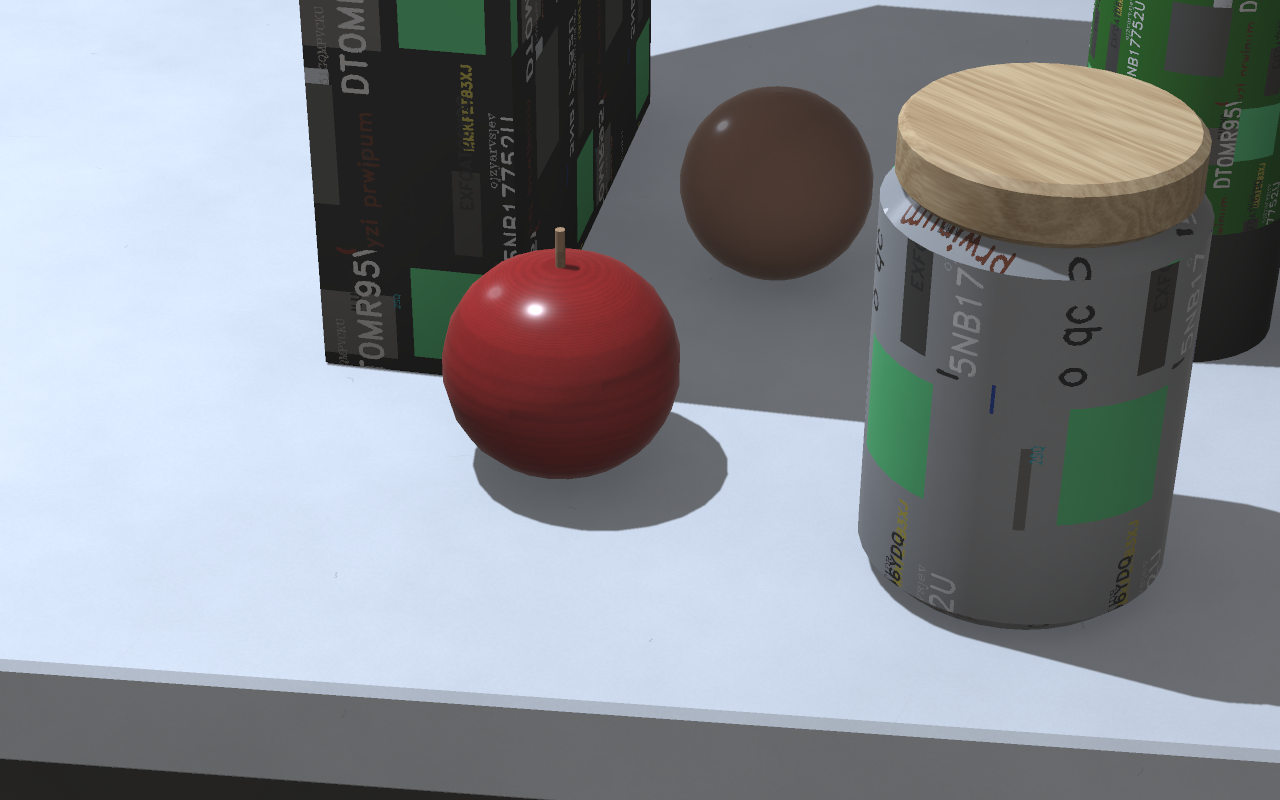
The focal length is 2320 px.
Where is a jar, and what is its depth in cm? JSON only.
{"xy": [1032, 341], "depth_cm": 49.8}
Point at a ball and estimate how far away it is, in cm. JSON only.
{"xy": [776, 183], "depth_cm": 65.4}
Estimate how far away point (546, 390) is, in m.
0.564
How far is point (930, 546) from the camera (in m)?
0.535
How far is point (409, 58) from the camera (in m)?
0.594
